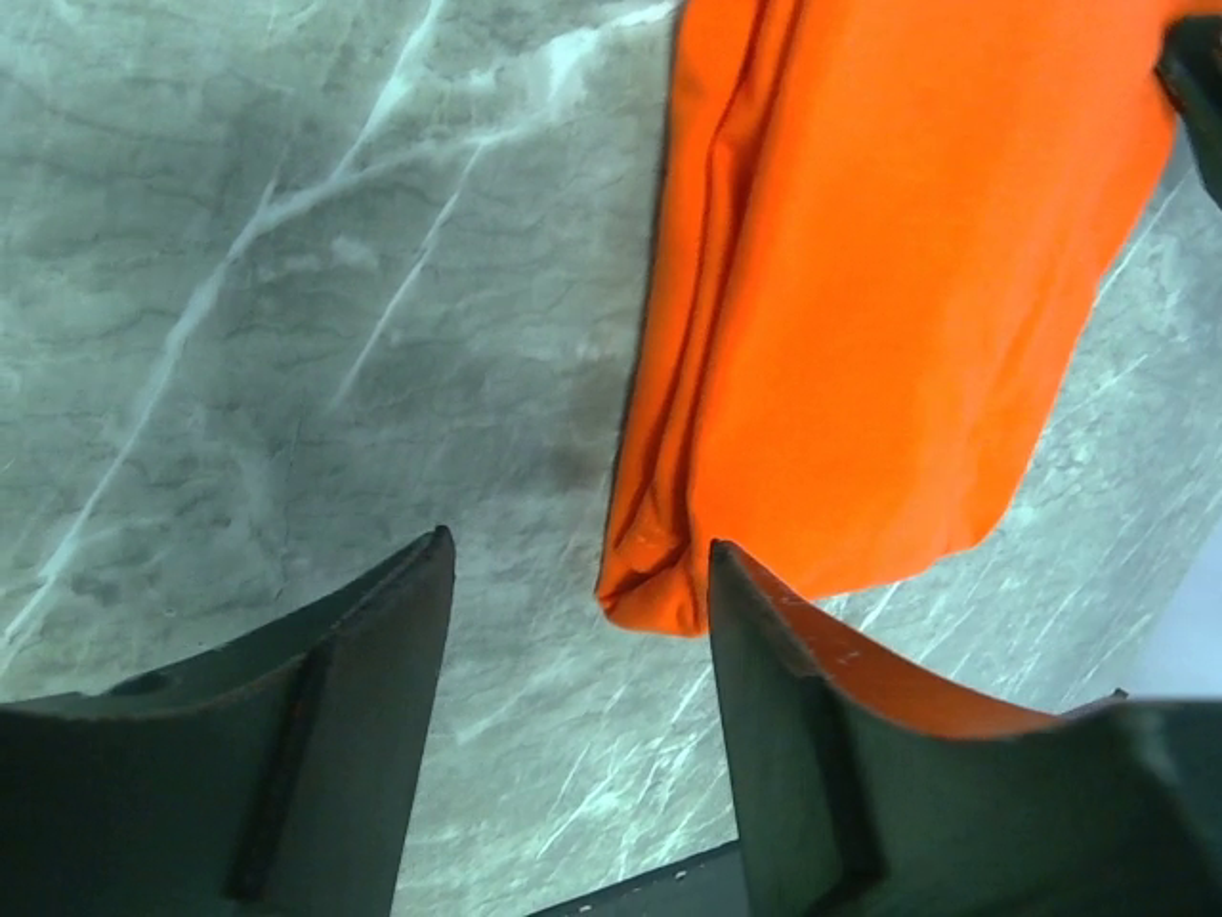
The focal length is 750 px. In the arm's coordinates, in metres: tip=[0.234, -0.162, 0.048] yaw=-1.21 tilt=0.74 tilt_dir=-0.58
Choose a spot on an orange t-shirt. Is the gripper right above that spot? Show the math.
Orange t-shirt: at (896, 285)
Going straight down, the gripper lands at: (486, 476)
Error right in the picture ~ 0.100 m
Error up in the picture ~ 0.039 m
Picture right, in the arm's axes = (cos(yaw), sin(yaw)) = (cos(-1.21), sin(-1.21)) = (0.353, -0.936)
Picture up, in the arm's axes = (-sin(yaw), cos(yaw)) = (0.936, 0.353)
Move = error right * picture right + error up * picture up = 0.100 * (0.353, -0.936) + 0.039 * (0.936, 0.353) = (0.072, -0.080) m
Goal = tip + move = (0.234, -0.162) + (0.072, -0.080) = (0.306, -0.242) m
Distance to move = sqrt(0.072**2 + (-0.080)**2) = 0.108 m
Lined up (within 0.02 m)? 0.108 >= 0.02, so no
